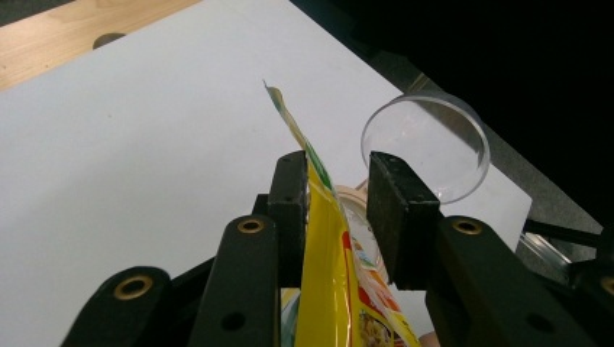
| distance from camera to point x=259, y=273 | 5.9 centimetres |
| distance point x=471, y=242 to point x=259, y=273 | 4.6 centimetres |
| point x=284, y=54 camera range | 40.8 centimetres |
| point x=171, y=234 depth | 27.4 centimetres |
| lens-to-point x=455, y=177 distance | 20.2 centimetres |
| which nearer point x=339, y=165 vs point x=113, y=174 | point x=113, y=174 |
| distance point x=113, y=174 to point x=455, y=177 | 28.1 centimetres |
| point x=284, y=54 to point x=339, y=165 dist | 16.8 centimetres |
